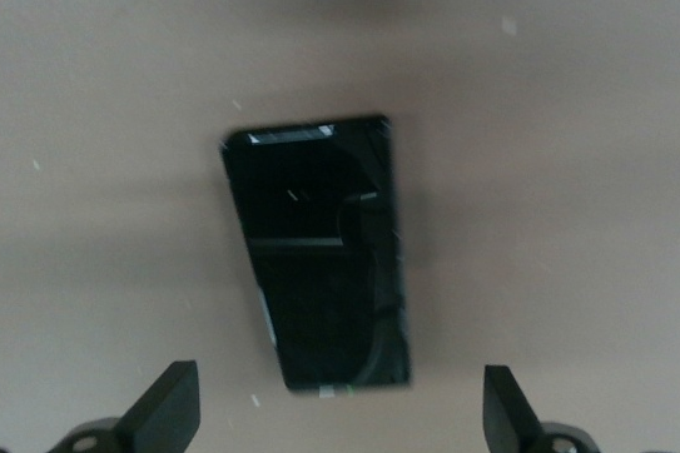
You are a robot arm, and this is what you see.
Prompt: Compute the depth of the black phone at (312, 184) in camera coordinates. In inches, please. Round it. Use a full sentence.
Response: The depth of the black phone at (312, 184) is 8 inches.

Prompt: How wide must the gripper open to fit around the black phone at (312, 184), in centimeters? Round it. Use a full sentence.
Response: A gripper closing on the black phone at (312, 184) needs an opening of about 7 centimeters.

